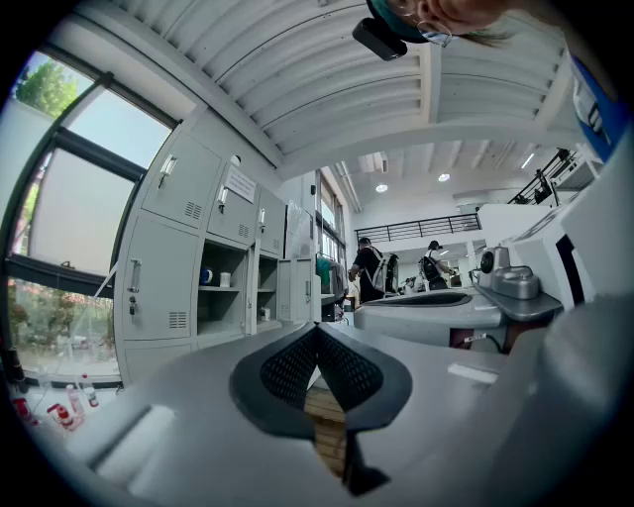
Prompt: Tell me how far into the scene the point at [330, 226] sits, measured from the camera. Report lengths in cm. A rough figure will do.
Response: 431 cm.

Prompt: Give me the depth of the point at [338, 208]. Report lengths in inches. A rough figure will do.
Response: The camera is 229 in from the point at [338, 208].

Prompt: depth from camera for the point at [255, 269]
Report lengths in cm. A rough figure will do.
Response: The point at [255, 269] sits about 58 cm away.

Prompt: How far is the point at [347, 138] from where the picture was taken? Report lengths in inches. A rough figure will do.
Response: Roughly 58 in from the viewpoint.

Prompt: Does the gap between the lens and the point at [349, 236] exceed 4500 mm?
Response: yep

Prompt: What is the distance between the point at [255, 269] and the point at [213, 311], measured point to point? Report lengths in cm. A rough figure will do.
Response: Close to 65 cm.

